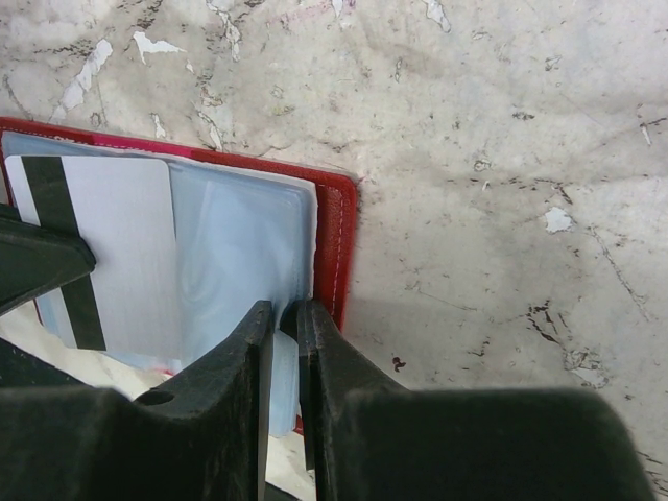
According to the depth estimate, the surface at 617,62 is 0.098 meters from the camera.
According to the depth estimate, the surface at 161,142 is 0.154 meters from the camera.
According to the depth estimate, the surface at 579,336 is 0.123 meters from the camera.
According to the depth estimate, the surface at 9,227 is 0.150 meters from the camera.
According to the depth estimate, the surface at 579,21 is 0.098 meters from the camera.
